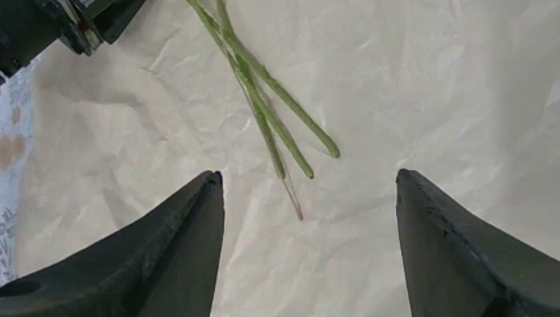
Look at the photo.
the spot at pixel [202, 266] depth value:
4.9 in
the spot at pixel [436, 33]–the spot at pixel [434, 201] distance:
9.1 in
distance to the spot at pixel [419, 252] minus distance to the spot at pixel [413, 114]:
-8.7 in
